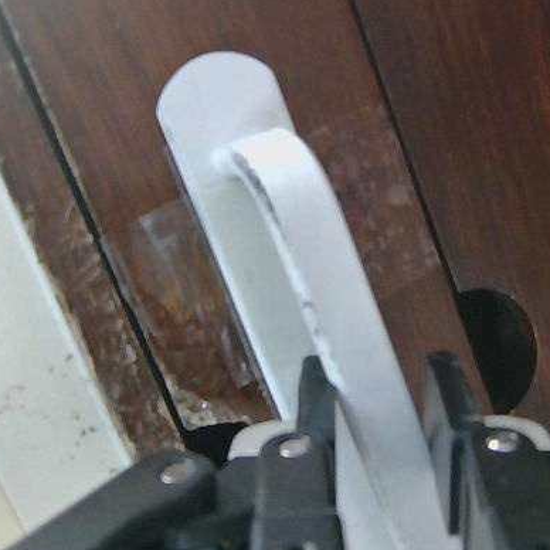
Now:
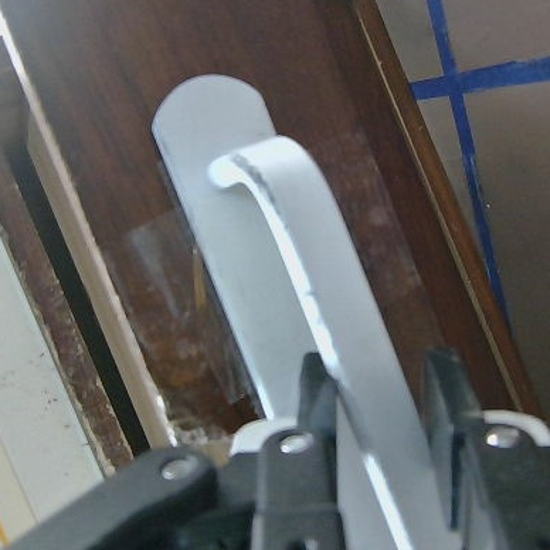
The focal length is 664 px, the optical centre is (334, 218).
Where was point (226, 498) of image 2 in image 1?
on the gripper
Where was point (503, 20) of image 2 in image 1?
out of view
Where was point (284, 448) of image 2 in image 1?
moved
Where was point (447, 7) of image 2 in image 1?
out of view
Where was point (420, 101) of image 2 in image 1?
out of view
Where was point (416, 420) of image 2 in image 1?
moved
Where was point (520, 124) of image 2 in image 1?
out of view
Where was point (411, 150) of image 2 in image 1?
out of view
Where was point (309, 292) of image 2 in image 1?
moved
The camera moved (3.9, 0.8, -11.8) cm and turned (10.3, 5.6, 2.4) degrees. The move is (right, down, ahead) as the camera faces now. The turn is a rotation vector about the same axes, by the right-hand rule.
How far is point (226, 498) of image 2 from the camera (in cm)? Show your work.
Same point in image 1: it moves with the camera, so can't triangulate
Estimated depth ≈ 10.5 cm
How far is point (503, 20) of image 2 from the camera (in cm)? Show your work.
Same point in image 1: out of view, so can't triangulate
Estimated depth ≈ 28.1 cm
